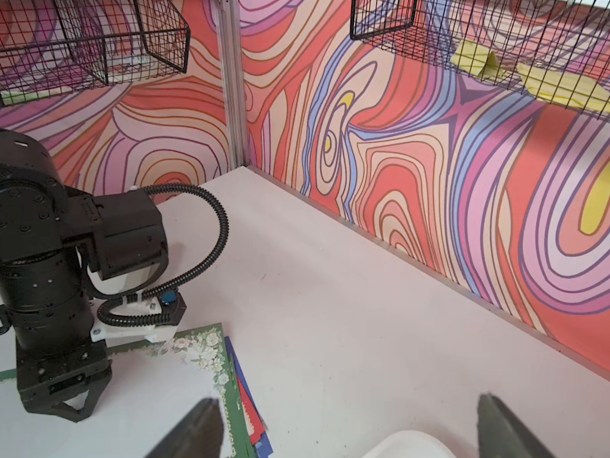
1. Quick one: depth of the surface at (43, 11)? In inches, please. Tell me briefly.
Seen from the camera, the surface at (43, 11) lies at a depth of 21.6 inches.
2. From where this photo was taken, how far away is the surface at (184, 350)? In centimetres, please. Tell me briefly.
Seen from the camera, the surface at (184, 350) lies at a depth of 52.5 centimetres.
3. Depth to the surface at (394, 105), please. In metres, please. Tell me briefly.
From where the picture was taken, the surface at (394, 105) is about 0.596 metres away.
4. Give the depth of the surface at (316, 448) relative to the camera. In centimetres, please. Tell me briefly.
From the lens, the surface at (316, 448) is about 42.8 centimetres away.
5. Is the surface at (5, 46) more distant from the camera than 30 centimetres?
Yes
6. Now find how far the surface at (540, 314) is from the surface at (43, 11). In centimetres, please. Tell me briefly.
From the surface at (43, 11) to the surface at (540, 314) it is 89.6 centimetres.
